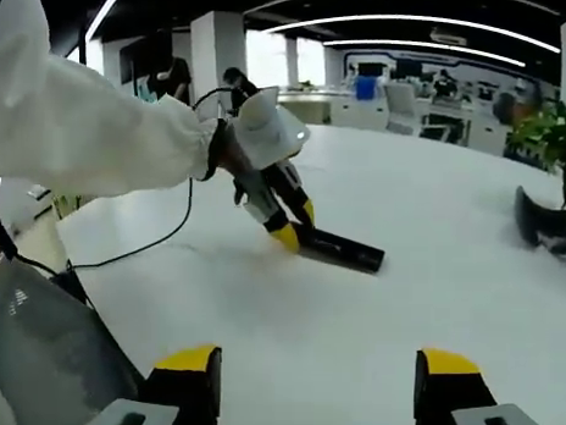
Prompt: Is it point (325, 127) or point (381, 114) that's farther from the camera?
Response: point (381, 114)

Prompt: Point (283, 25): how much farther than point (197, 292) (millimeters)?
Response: 3931

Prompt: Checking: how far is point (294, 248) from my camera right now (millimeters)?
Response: 351

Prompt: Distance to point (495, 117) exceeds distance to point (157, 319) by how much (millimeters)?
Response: 1806

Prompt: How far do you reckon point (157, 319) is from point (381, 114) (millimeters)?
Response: 2619

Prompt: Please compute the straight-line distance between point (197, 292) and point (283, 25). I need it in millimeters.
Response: 5553

